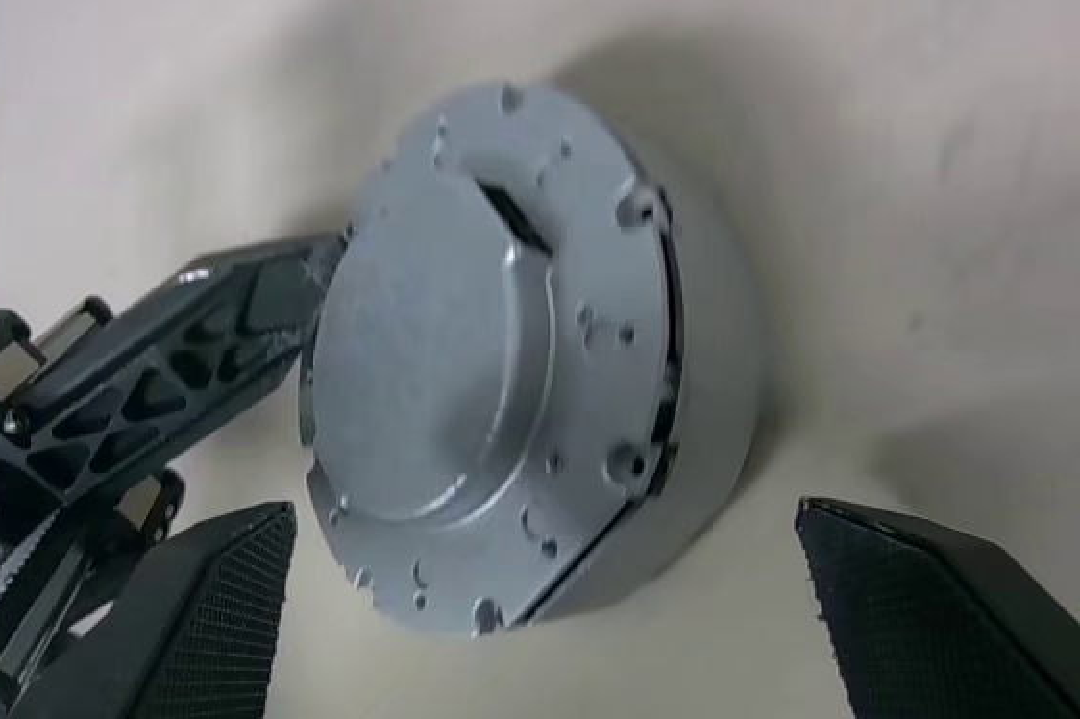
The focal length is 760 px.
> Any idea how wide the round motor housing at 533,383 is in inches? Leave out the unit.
3.2
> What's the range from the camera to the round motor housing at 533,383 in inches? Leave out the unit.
4.4
